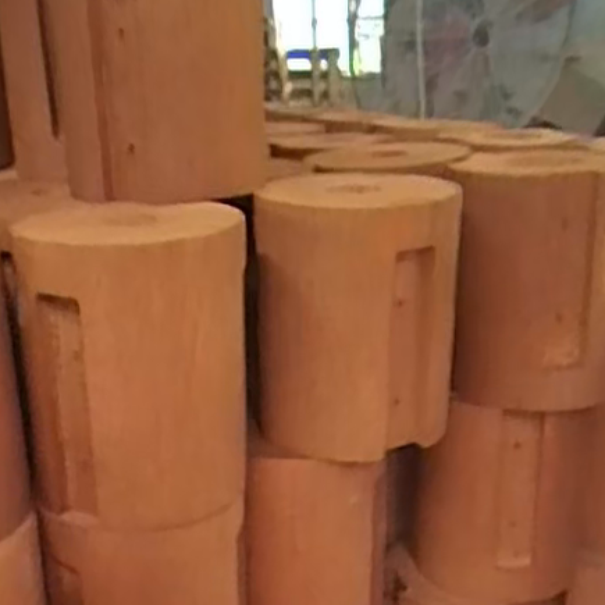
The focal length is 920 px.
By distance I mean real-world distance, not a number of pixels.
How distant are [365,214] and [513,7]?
5.217 feet

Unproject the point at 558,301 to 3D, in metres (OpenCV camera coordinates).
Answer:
(0.104, 0.000, 0.392)

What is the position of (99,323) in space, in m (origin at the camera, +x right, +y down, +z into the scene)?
(-0.065, 0.007, 0.291)

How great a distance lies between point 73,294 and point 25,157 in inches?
6.65

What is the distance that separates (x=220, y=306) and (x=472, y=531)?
198mm

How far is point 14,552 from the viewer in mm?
302

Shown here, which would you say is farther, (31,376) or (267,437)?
(267,437)

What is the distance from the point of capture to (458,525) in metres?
0.440

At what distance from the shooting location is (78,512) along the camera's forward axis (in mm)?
317

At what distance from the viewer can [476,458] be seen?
16.75 inches

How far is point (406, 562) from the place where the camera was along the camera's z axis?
0.461 metres

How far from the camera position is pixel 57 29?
372 millimetres

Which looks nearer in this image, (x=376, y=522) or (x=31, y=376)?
(x=31, y=376)

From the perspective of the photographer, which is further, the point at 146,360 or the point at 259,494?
the point at 259,494

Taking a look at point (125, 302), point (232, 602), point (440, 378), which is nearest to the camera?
point (125, 302)

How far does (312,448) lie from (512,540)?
0.129 meters

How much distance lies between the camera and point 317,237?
0.336 meters

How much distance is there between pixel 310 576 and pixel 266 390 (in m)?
0.086

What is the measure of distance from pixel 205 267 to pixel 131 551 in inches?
4.00

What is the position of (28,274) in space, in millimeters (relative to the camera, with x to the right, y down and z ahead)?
(-89, -9, 294)

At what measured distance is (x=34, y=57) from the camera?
401 millimetres

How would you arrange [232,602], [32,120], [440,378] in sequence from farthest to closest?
[32,120] → [440,378] → [232,602]

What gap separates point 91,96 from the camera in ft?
1.146
